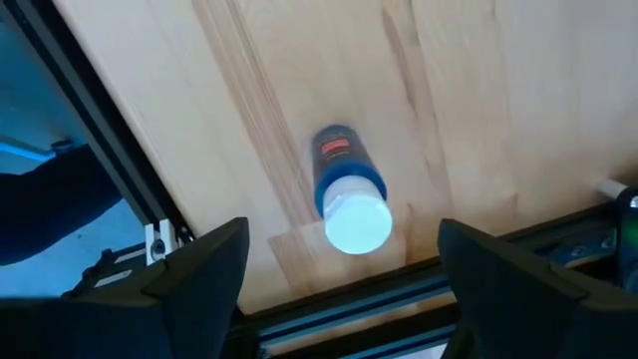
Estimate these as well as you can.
How do I reposition the tool tip sideways and up or down so it's aimed at the blue paint bottle? [inches]
=> 0.1 in to the right, then 0.2 in up
What is the remaining forward travel for the fingers to reach the blue paint bottle? [inches]
=> 0.8 in
